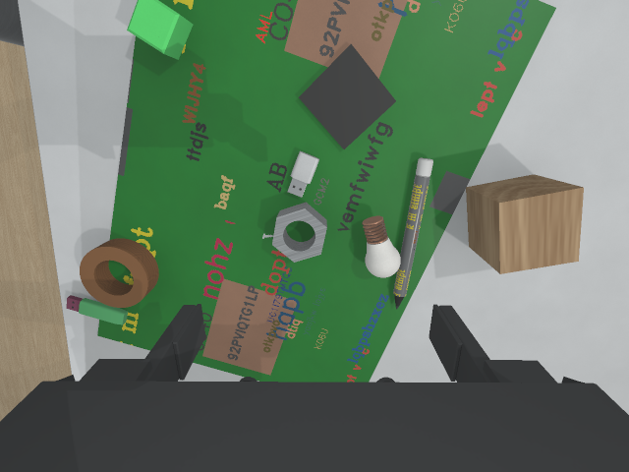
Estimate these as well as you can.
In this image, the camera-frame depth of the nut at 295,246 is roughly 25.9 cm.
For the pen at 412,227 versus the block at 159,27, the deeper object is the pen.
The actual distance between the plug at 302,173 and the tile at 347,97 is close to 6.2 cm.
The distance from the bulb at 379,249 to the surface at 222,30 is 18.8 cm.
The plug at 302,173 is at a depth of 24.4 cm.
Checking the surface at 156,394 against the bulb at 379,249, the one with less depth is the surface at 156,394.
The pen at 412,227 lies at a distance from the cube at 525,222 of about 7.4 cm.
